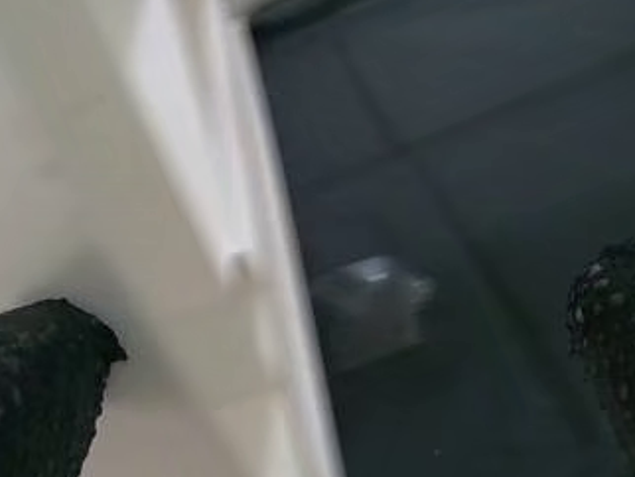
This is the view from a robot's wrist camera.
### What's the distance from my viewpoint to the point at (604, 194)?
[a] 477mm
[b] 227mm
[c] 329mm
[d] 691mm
c

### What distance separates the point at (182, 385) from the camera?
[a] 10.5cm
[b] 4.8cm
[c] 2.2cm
a

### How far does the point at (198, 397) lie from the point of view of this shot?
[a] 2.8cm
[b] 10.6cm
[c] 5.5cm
b

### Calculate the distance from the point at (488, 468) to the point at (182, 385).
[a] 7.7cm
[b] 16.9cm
b

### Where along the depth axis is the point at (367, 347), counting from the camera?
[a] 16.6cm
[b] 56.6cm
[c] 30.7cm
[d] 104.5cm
c

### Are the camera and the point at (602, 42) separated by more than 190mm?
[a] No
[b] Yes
b

